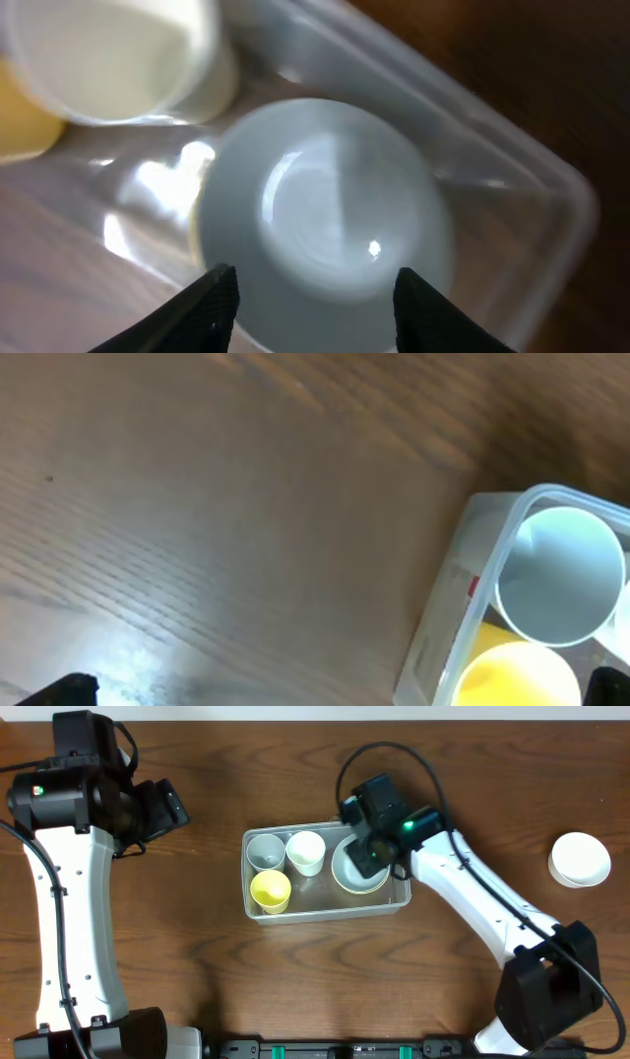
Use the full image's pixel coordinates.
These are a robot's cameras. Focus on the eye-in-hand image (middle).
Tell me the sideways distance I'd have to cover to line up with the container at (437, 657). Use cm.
right 6.1 centimetres
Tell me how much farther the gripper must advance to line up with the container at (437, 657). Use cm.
17.5 centimetres
